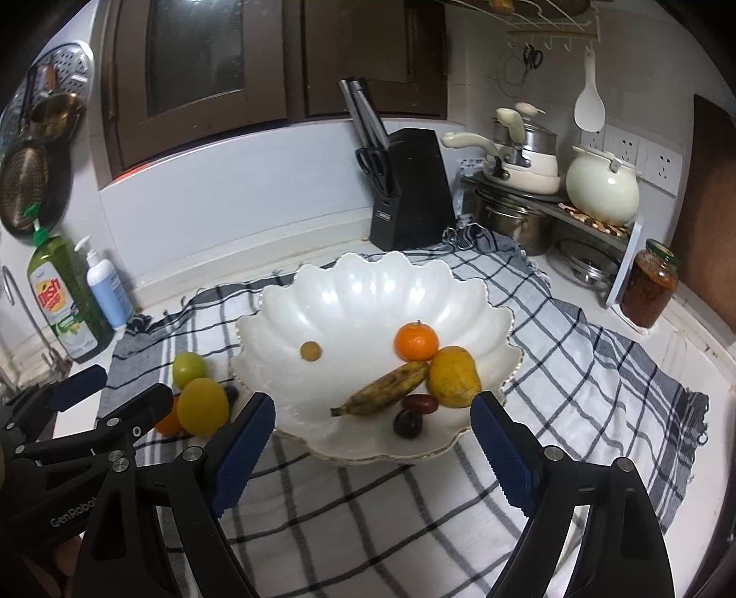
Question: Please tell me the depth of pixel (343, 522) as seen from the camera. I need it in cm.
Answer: 18.5 centimetres

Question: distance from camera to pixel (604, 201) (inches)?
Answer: 13.3 inches

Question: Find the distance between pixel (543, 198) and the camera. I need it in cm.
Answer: 43.3 centimetres

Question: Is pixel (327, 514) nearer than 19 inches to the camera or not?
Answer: Yes

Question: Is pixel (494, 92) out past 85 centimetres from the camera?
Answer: No

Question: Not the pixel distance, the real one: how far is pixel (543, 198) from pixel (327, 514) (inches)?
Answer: 22.9 inches

